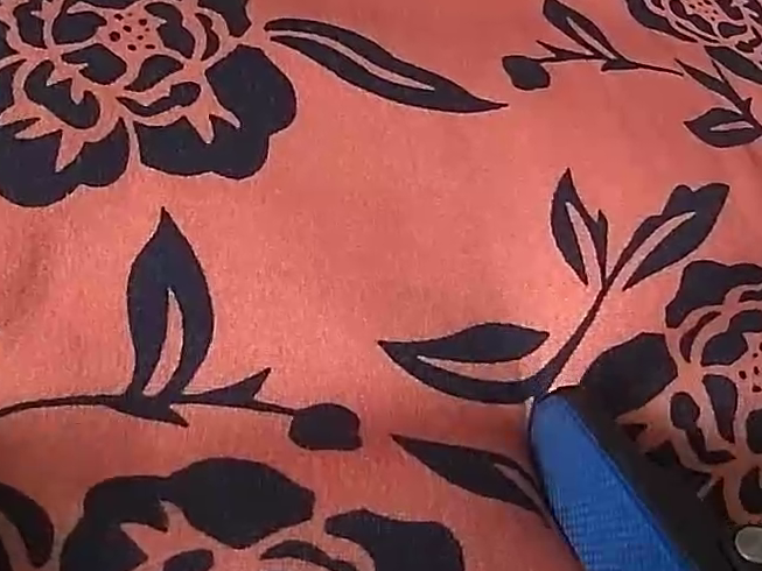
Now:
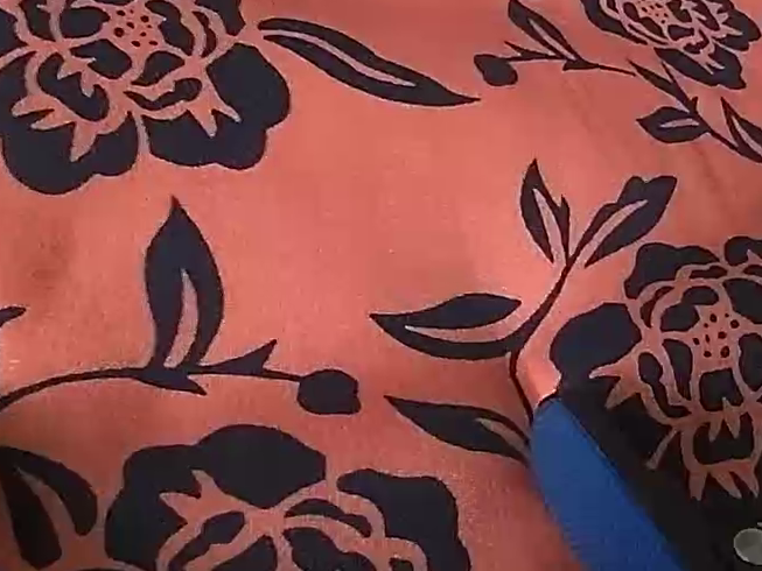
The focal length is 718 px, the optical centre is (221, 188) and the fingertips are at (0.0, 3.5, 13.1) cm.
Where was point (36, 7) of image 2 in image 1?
[30, 14]
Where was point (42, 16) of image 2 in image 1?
[35, 23]
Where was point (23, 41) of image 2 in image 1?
[14, 48]
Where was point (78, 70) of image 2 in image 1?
[69, 76]
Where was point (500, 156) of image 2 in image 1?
[528, 166]
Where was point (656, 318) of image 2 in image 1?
[697, 350]
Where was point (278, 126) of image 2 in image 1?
[281, 132]
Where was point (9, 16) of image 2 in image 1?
[2, 24]
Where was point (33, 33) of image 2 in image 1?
[24, 40]
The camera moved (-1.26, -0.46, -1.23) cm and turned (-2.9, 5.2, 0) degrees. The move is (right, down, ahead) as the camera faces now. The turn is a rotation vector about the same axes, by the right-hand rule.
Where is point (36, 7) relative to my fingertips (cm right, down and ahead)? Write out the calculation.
In image 1: (30, 14)
Lens distortion: small
Corrected for the turn = (30, 14) rotated by (2.9, -5.2, 0) degrees = (-45, -31)
Parallax in x = -45 - 36 = -81 px
Pixels from centre = -45 - 221 = -266 px
Depth = (focal length × move right - pixels from centre × move ahead) / parallax = (718 × (-1.26) - (-266) × (-1.23)) / (-81) = (-904.68 - 327.18) / (-81) = -1231.86 / (-81) = 15.2 cm
Right of the camera ≈ -4.1 cm
Down from the camera ≈ -4.0 cm
Offset = (right, down, depth) - fingertips = (-4.1, -4.0, 15.2) - (0.0, 3.5, 13.1) = (-4.1, -7.5, 2.1) cm
Would closing now pinch that exact spot? no
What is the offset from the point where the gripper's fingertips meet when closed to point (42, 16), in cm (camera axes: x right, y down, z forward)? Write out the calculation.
In image 1: (35, 23)
Lens distortion: small
Corrected for the turn = (35, 23) rotated by (2.9, -5.2, 0) degrees = (-39, -21)
Parallax in x = -39 - 42 = -81 px
Pixels from centre = -39 - 221 = -260 px
Depth = (focal length × move right - pixels from centre × move ahead) / parallax = (718 × (-1.26) - (-260) × (-1.23)) / (-81) = (-904.68 - 319.8) / (-81) = -1224.48 / (-81) = 15.1 cm
Right of the camera ≈ -3.9 cm
Down from the camera ≈ -3.8 cm
Offset = (right, down, depth) - fingertips = (-3.9, -3.8, 15.1) - (0.0, 3.5, 13.1) = (-3.9, -7.3, 2.0) cm
Would closing now pinch that exact spot? no
